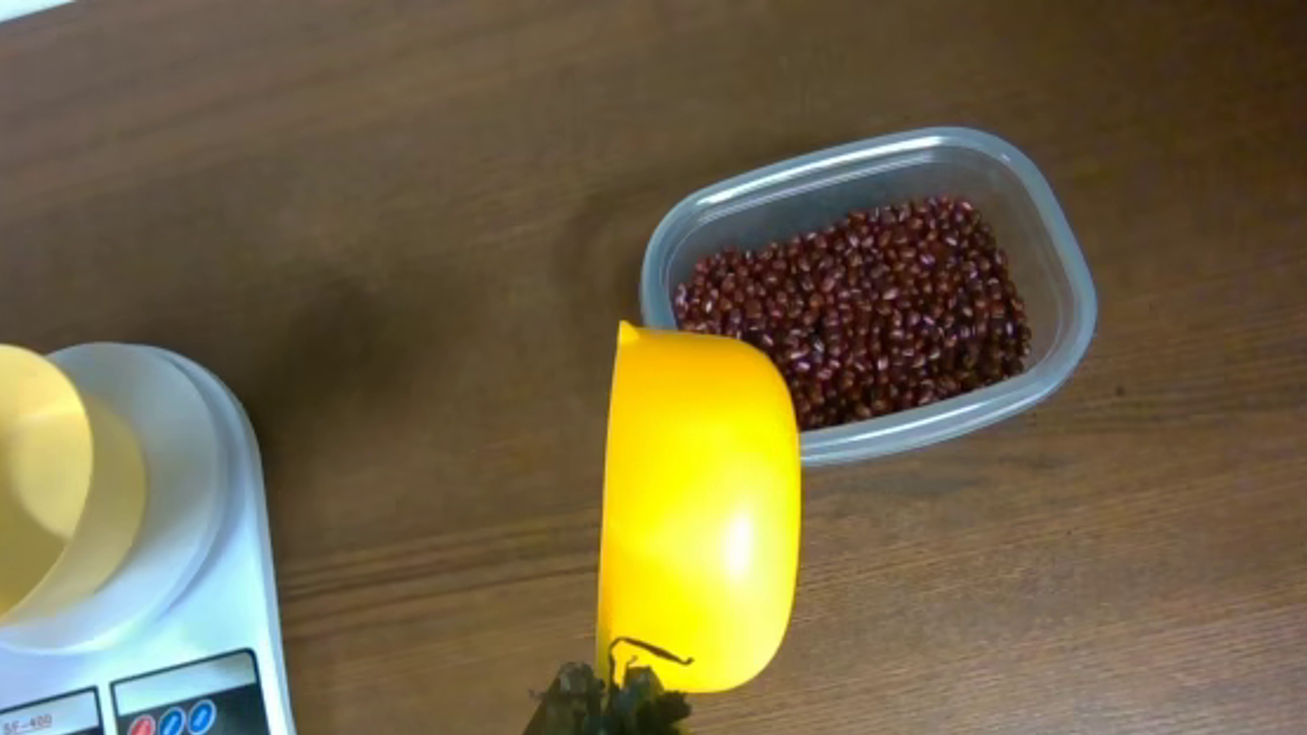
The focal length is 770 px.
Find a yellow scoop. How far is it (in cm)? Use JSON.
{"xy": [702, 434], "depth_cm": 10.1}
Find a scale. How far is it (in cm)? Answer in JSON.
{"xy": [128, 691], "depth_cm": 33.1}
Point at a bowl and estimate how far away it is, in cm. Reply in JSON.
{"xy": [787, 199], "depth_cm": 31.3}
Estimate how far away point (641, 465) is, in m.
0.101
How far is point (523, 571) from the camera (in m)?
0.347
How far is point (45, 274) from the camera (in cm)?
42.3
